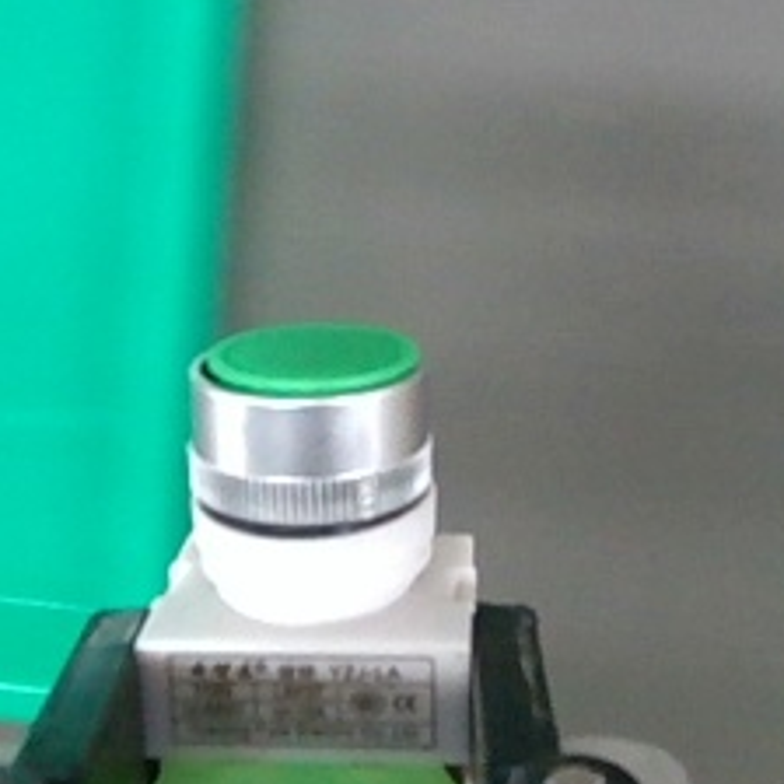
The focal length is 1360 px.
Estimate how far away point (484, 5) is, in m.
0.371
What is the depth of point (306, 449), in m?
0.142
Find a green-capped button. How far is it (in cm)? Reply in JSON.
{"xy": [306, 358], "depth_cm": 15.2}
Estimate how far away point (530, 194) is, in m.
0.388
